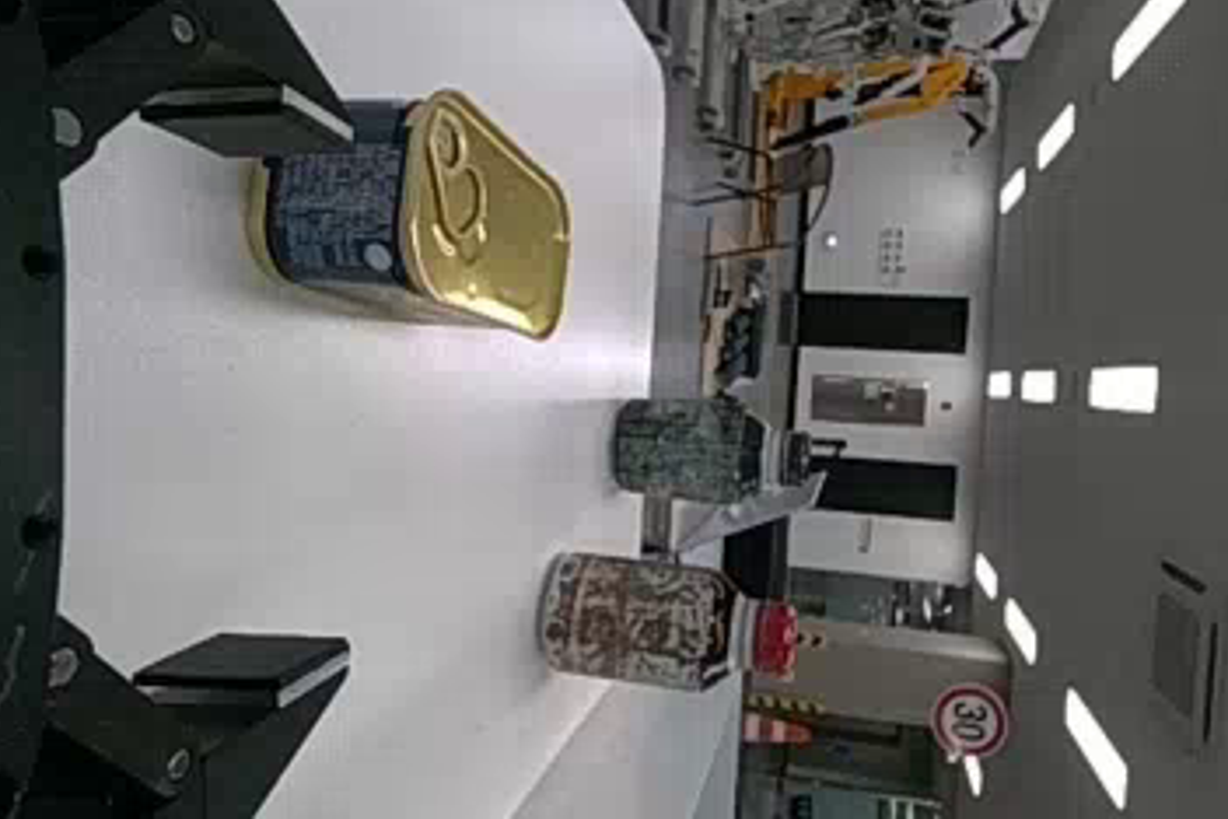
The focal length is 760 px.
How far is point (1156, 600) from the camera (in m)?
4.073
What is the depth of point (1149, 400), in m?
4.359
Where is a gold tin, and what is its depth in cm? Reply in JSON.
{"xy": [414, 225], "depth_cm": 18.4}
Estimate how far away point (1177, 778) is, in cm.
371.9
